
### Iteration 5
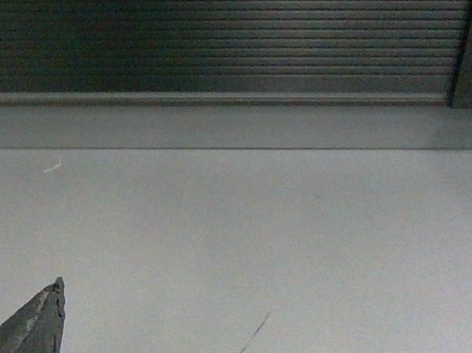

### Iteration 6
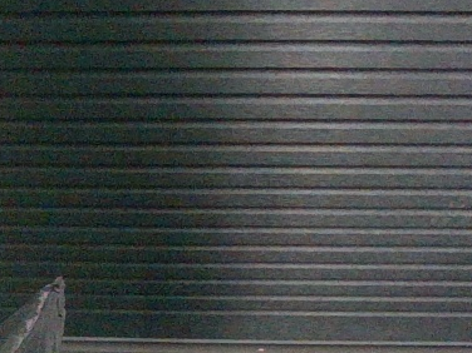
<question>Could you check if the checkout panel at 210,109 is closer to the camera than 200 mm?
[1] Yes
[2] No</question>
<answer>2</answer>
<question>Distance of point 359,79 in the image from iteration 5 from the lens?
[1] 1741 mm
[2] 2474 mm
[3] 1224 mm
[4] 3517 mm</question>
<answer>3</answer>
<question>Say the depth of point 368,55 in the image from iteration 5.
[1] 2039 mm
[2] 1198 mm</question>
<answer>2</answer>
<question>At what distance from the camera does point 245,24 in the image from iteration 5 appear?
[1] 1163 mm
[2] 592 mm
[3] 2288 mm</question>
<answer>1</answer>
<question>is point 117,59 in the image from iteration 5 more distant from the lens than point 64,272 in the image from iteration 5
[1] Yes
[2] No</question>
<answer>1</answer>
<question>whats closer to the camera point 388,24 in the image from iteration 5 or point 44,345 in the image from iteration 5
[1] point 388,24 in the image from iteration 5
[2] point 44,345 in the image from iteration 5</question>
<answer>2</answer>
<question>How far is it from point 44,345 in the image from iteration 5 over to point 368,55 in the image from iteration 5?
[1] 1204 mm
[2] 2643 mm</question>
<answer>1</answer>
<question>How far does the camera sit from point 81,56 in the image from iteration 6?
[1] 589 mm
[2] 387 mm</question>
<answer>2</answer>
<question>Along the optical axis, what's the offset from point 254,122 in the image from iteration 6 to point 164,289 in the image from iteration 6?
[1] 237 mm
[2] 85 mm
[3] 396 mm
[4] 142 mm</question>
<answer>2</answer>
